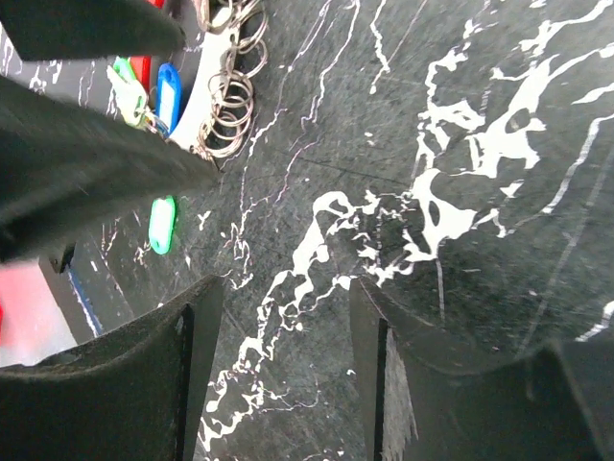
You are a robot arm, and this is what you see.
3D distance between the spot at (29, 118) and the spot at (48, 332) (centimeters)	46.6
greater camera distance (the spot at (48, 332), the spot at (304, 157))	spot at (48, 332)
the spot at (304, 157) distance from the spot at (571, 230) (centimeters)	11.4
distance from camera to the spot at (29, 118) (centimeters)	10.8
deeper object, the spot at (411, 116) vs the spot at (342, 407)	spot at (342, 407)
